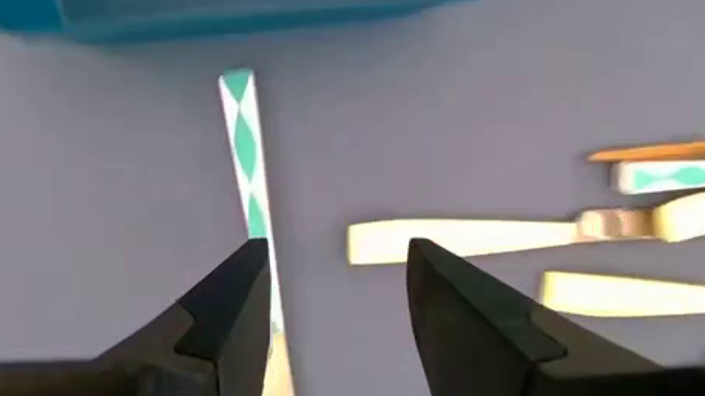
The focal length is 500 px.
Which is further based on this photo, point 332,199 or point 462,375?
point 332,199

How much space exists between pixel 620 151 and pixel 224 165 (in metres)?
0.194

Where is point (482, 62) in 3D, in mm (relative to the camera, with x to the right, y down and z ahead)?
(61, -64, 243)

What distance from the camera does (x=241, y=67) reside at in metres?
0.223

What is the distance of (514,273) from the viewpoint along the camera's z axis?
0.262m

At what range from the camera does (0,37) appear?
0.202 metres

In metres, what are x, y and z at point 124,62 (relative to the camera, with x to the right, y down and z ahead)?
(-0.103, -0.061, 0.213)

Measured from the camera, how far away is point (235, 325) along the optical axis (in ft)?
0.213

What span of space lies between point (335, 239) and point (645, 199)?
0.159m

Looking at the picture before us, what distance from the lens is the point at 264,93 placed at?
22.7 cm

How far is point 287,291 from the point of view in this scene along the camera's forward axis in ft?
0.797

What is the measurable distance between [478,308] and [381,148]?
168 mm

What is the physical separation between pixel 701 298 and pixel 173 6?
0.297 meters

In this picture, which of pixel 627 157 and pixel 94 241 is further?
pixel 627 157

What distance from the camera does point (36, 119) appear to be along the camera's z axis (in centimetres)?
21.0

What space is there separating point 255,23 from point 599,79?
0.168 meters

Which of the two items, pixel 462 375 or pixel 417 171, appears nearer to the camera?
pixel 462 375

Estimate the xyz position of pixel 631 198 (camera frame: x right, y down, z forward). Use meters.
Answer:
(0.139, 0.000, 0.267)

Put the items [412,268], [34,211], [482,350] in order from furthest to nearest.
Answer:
[34,211] → [412,268] → [482,350]

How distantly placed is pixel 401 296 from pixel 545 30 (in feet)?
0.478

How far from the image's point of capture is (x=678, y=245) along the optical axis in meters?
0.275

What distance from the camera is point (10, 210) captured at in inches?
8.42

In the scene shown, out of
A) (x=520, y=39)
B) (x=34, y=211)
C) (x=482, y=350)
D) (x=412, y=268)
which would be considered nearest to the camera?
(x=482, y=350)
